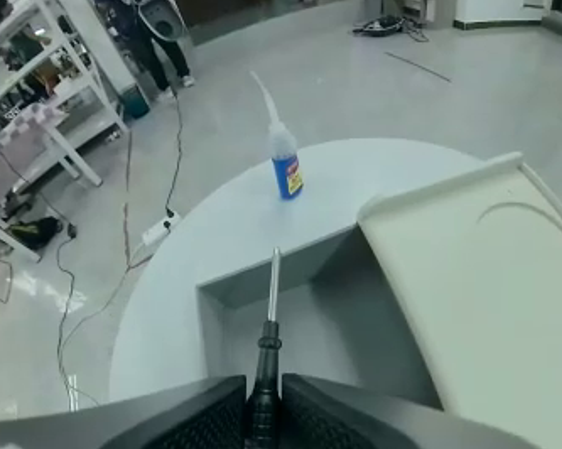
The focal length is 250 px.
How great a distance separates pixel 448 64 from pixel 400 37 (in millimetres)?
751

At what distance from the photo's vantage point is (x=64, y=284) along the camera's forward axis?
139.6 centimetres

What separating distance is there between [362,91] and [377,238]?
6.336 ft

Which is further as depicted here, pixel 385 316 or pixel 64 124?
pixel 64 124

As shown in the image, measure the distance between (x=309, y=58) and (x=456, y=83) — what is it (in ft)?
4.336

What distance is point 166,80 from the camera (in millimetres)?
2544

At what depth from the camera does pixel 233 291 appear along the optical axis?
0.216 metres

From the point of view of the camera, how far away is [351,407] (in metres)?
0.070

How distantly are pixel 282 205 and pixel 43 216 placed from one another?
114.26 inches

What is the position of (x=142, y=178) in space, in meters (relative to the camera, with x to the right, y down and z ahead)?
(-1.038, -0.370, 1.799)

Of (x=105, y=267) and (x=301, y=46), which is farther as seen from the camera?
(x=301, y=46)

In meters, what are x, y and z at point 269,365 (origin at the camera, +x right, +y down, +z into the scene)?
(-0.005, 0.060, 0.100)

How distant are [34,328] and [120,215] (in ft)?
3.396

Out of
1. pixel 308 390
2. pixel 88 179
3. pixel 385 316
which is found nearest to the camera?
pixel 308 390

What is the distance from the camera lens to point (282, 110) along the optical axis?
180.9cm

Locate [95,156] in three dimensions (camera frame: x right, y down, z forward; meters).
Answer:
(-1.913, -0.760, 2.307)

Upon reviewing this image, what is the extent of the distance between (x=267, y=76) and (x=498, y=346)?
2.560 meters

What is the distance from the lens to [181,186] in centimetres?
160.2

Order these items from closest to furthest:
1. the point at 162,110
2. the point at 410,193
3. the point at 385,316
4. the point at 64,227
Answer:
1. the point at 410,193
2. the point at 385,316
3. the point at 64,227
4. the point at 162,110

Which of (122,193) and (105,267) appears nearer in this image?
(105,267)

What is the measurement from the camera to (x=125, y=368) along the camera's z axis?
0.722 feet

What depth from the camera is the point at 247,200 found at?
0.332 metres

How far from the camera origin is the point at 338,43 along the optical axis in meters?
2.413
